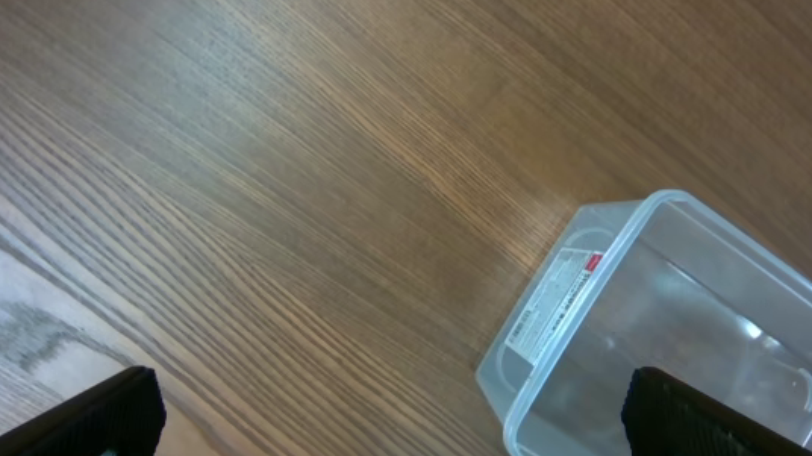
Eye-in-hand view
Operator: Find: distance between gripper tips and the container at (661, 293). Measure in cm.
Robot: ~36.6 cm.
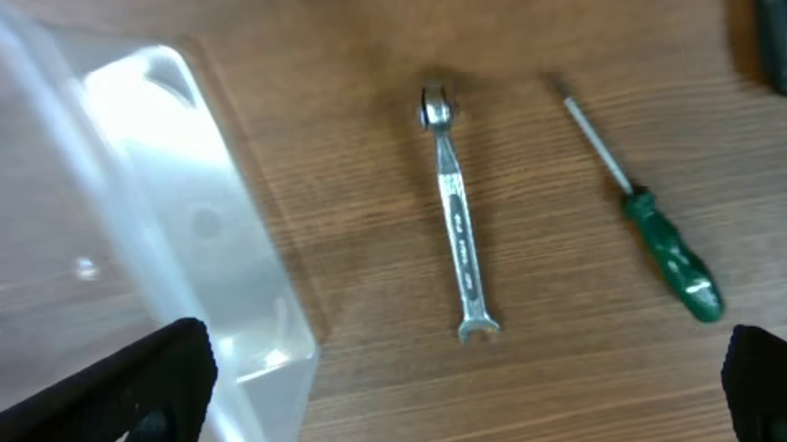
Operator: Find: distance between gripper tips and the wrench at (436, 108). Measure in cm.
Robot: ~11.6 cm.
